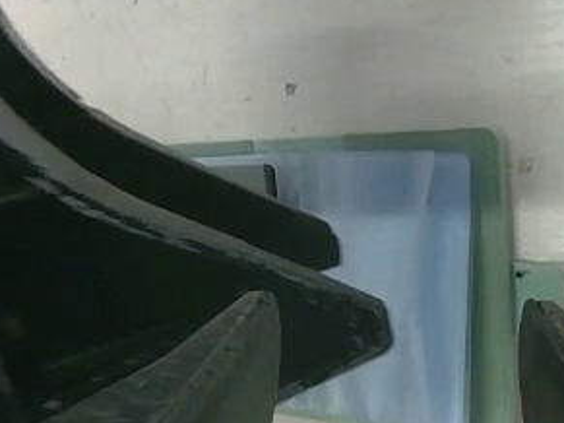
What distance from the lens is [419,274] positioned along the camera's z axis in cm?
27.4

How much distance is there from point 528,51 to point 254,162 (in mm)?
113

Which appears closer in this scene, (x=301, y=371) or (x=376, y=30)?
(x=301, y=371)

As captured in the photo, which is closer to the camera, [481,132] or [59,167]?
[59,167]

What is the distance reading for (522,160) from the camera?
25.2 centimetres

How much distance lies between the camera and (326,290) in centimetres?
18.3

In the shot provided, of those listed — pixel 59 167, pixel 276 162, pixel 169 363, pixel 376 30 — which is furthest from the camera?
pixel 276 162

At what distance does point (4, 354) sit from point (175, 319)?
0.032 m

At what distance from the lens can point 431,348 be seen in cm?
27.3

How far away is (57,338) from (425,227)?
13.6 cm

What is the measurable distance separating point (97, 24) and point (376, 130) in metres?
0.145

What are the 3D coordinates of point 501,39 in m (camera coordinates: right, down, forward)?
(0.068, -0.053, 0.251)

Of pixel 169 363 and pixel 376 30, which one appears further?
pixel 376 30

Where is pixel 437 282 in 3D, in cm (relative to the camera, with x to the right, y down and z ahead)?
(5.1, 2.3, 27.0)

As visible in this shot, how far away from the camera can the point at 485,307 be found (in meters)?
0.260

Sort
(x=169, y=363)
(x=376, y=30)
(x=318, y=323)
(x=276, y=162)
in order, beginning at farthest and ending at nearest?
1. (x=276, y=162)
2. (x=376, y=30)
3. (x=318, y=323)
4. (x=169, y=363)

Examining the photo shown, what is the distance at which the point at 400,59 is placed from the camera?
0.275 m

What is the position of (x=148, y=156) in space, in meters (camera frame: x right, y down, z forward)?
(-0.034, -0.014, 0.229)

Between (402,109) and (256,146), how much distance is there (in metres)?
0.064

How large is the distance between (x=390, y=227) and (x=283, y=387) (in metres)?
0.106

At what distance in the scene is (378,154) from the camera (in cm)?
28.2

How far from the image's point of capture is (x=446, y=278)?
26.7cm

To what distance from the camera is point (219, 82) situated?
0.327m
